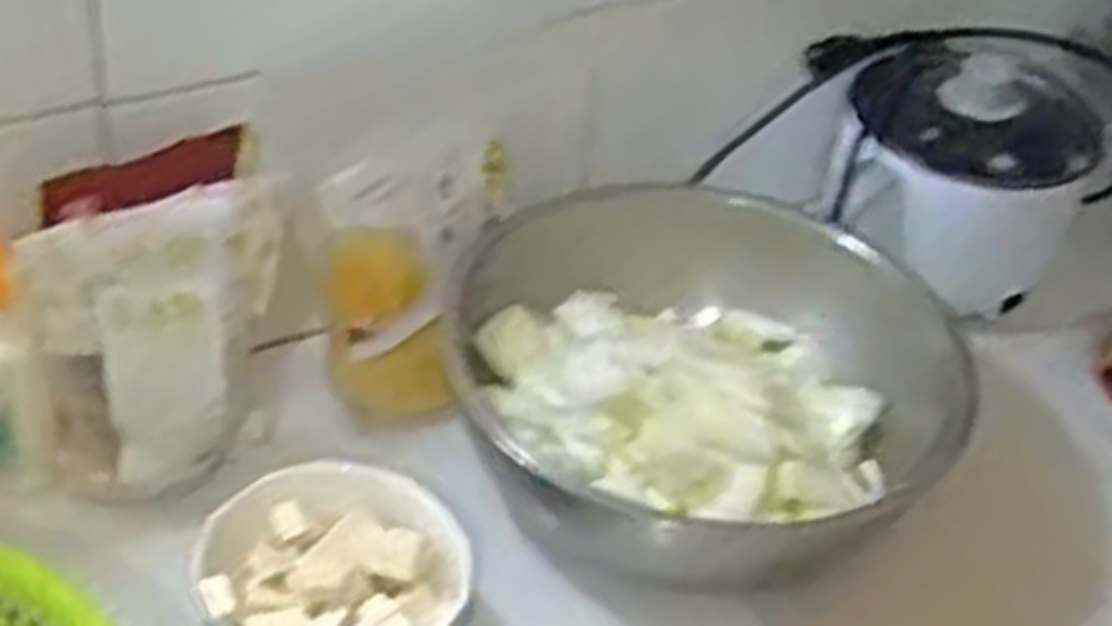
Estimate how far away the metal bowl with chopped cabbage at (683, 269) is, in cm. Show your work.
Edges: (454, 385), (978, 385)
Actual span ≈ 31.5 cm
Apparent span = 978 − 454 = 524 px
Focal length ≈ 1500 px
Distance from the camera = focal length × actual span / apparent span = 1500 × 31.5 / 524 = 90.2 cm
